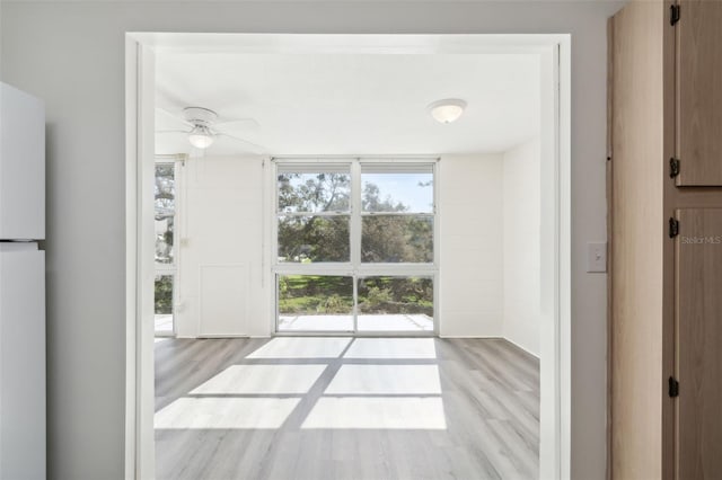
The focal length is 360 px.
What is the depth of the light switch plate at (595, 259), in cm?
154.6
